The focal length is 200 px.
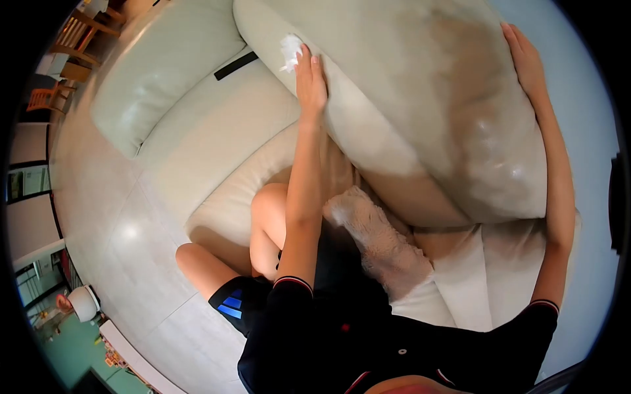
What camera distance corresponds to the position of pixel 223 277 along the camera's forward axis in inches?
18.79

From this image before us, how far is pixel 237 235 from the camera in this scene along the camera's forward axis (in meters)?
0.552

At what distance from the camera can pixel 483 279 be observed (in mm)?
401

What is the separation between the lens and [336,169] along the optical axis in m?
0.562

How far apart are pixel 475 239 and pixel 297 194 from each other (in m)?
0.470

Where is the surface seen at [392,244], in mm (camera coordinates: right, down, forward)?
(200, 106, 498)

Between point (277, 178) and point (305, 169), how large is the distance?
0.525 feet

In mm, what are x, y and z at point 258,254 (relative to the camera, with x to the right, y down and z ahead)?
(-154, 136, 513)

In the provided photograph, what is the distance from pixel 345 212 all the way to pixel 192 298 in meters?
1.169

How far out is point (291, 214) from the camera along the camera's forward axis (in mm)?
397

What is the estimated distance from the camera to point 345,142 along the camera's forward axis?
18.62 inches

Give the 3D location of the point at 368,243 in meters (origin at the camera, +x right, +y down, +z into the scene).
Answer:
(0.136, 0.104, 0.510)

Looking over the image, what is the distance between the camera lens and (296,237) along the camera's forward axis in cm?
37.4

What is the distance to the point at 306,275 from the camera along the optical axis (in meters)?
0.339

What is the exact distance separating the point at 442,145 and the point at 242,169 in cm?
49.7

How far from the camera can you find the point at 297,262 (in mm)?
347

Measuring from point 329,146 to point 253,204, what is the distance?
0.261 m
